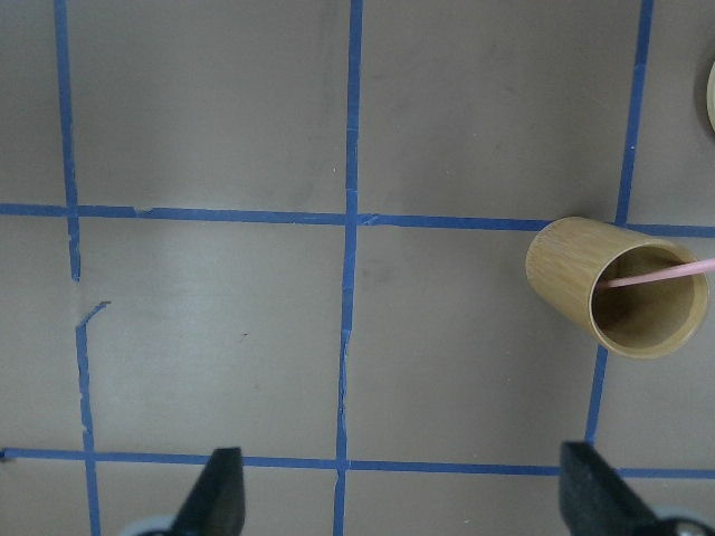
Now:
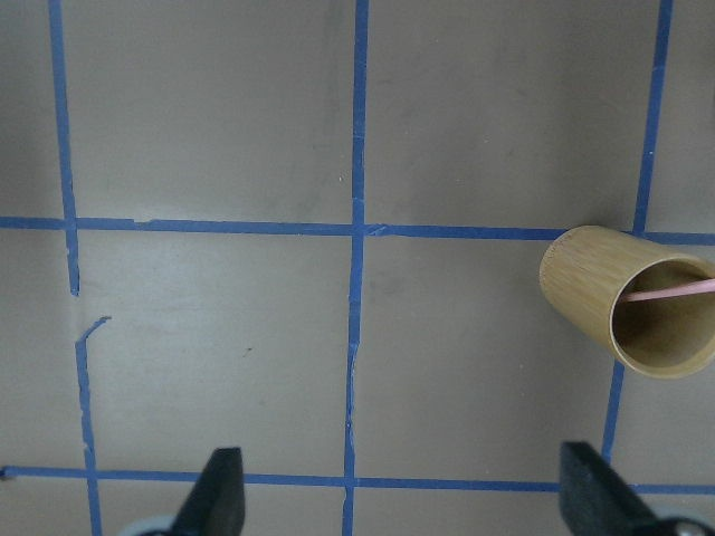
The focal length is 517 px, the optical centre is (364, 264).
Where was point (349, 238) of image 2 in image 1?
[342, 227]
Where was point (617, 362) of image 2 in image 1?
[599, 346]
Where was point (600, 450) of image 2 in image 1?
[585, 436]
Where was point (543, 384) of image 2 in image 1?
[529, 370]
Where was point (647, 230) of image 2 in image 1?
[629, 222]
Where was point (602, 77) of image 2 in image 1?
[586, 74]
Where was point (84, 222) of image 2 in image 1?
[85, 210]
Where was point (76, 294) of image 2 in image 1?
[77, 279]
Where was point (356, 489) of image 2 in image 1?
[348, 472]
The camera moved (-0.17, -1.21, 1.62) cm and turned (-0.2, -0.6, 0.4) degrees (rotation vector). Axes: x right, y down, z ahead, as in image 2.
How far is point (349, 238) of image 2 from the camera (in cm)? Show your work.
In image 1: (342, 227)
Lens distortion: small
With the camera's turn undone = (342, 227) rotated by (0.2, 0.6, -0.4) degrees = (347, 225)
Parallax in y = 225 − 238 = -13 px
Pixels from centre = 225 − 264 = -39 px
Depth = (focal length × move down − pixels from centre × move ahead) / parallax = (517 × (-1.21) − (-39) × 1.62) / (-13) = (-625.57 − (-63.18)) / (-13) = -562.39 / (-13) = 43.3 cm
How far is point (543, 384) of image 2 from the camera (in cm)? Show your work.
In image 1: (529, 370)
Lens distortion: small
With the camera's turn undone = (529, 370) rotated by (0.2, 0.6, -0.4) degrees = (536, 367)
Parallax in y = 367 − 384 = -17 px
Pixels from centre = 367 − 264 = 103 px
Depth = (focal length × move down − pixels from centre × move ahead) / parallax = (517 × (-1.21) − 103 × 1.62) / (-17) = (-625.57 − 166.86) / (-17) = -792.43 / (-17) = 46.6 cm
